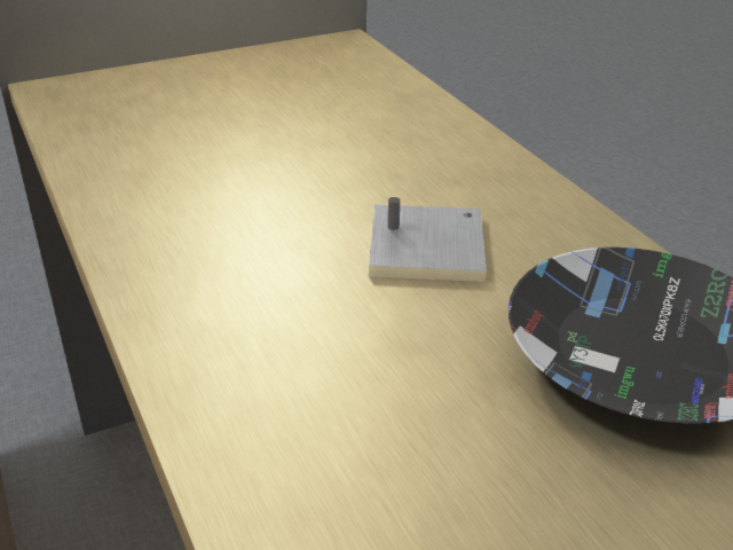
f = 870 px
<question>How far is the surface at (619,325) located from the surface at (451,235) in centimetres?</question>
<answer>approx. 20.3cm</answer>
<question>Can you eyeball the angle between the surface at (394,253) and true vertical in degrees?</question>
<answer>approx. 90 deg</answer>
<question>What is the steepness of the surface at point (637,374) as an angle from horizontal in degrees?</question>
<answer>approx. 0 deg</answer>
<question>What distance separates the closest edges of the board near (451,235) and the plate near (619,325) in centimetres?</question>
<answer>approx. 4.6cm</answer>
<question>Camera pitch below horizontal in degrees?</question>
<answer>approx. 35 deg</answer>
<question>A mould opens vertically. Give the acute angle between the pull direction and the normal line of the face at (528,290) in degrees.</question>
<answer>approx. 33 deg</answer>
